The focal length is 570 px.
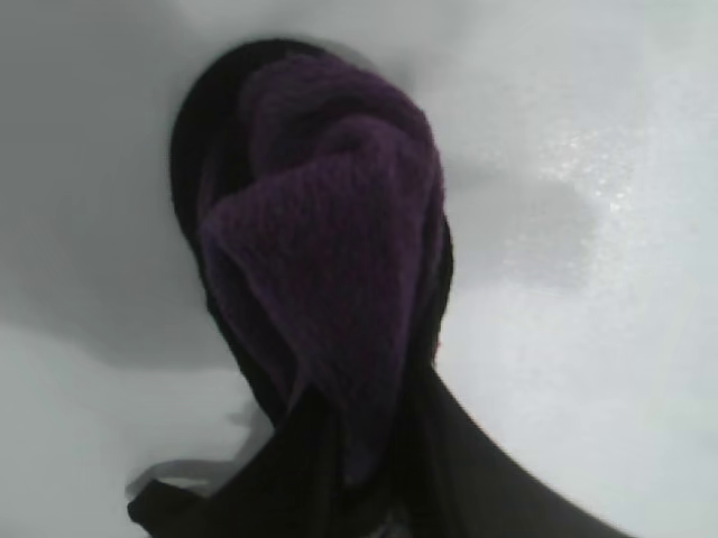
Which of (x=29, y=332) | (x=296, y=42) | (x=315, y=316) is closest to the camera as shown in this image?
(x=315, y=316)

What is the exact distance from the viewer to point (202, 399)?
0.16 meters

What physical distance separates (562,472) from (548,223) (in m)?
0.08

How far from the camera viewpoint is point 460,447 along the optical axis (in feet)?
0.28

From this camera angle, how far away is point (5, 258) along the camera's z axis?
13.9 cm

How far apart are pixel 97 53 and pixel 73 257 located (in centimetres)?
4.9

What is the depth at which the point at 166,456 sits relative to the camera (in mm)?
163

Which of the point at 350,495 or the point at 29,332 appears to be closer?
the point at 350,495

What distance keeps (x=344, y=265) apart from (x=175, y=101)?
0.06 metres

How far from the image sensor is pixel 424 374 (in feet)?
0.36

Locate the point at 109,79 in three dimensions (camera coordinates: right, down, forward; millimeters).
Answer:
(-55, -39, 127)

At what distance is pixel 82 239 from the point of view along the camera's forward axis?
14.0 centimetres

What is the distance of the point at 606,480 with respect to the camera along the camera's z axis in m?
0.17

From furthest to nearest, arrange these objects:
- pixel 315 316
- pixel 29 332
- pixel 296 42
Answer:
pixel 29 332 > pixel 296 42 > pixel 315 316

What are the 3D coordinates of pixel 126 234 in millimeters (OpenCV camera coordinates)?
(-57, -5, 140)

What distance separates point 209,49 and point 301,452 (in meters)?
0.09

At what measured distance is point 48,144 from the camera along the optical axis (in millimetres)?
131

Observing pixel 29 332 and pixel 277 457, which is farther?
pixel 29 332

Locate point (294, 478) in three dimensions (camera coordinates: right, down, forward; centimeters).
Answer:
(-0.9, 2.9, 7.6)

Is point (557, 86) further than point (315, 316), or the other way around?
point (557, 86)

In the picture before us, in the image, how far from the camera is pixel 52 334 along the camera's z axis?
0.15m

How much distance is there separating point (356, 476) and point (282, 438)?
18 millimetres

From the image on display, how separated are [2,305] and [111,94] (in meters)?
0.06
